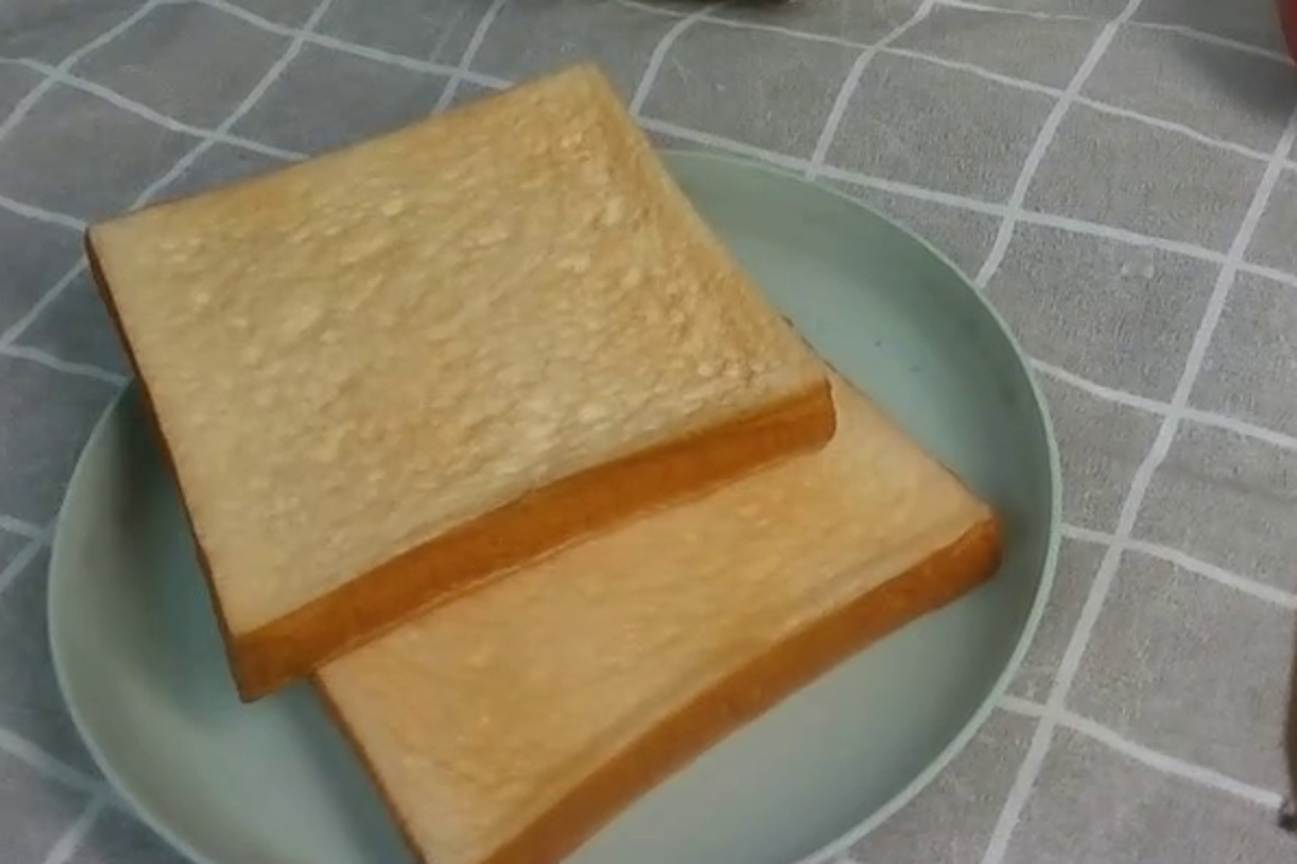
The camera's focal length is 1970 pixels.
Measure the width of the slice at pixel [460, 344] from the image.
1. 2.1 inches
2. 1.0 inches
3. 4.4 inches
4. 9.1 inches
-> 3
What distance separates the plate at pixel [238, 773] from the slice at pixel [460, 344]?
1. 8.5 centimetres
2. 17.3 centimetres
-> 1
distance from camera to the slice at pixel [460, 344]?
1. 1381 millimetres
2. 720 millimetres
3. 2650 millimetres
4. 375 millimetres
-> 4
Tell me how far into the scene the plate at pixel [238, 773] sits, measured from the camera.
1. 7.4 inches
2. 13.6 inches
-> 2
